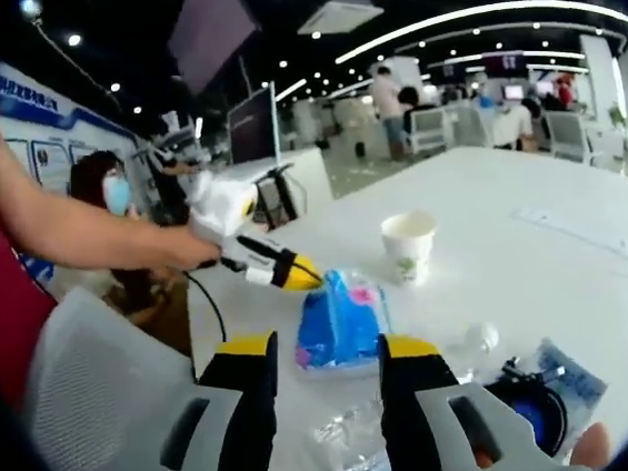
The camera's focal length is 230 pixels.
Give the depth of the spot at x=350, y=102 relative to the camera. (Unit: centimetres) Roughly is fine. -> 431 centimetres
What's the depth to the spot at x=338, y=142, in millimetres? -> 4695 millimetres
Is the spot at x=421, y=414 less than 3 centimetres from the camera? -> nope
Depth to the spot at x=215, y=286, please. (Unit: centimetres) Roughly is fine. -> 44 centimetres
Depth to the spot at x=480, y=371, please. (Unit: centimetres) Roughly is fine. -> 15 centimetres
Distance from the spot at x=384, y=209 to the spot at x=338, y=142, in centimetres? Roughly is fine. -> 459 centimetres
